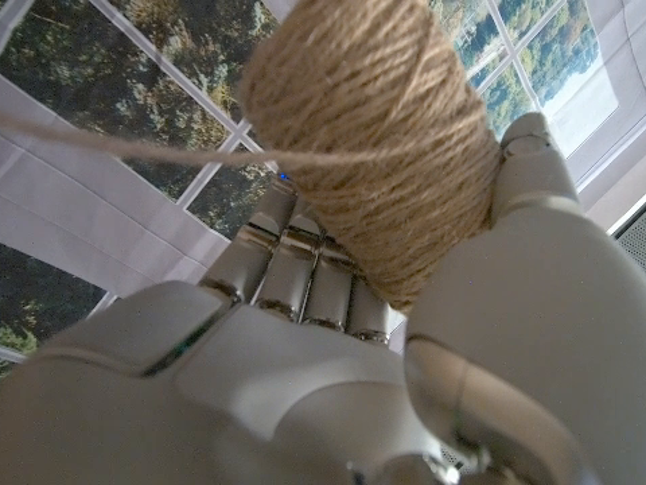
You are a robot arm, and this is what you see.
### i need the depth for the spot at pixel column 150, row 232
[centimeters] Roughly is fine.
42 cm

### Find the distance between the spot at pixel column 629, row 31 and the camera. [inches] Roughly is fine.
16 in

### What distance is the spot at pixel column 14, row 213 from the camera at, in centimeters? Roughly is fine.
39 cm

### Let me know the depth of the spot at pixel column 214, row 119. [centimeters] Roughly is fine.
38 cm

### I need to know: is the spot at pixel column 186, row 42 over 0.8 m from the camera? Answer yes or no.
No

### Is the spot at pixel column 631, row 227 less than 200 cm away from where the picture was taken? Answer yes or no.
Yes

